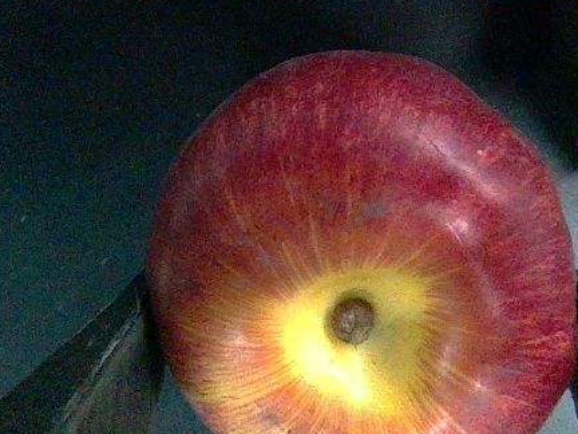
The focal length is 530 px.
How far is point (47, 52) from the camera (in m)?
0.164
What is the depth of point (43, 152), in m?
0.167
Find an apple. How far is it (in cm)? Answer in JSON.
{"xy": [361, 257], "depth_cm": 7.3}
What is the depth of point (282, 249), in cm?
7.2
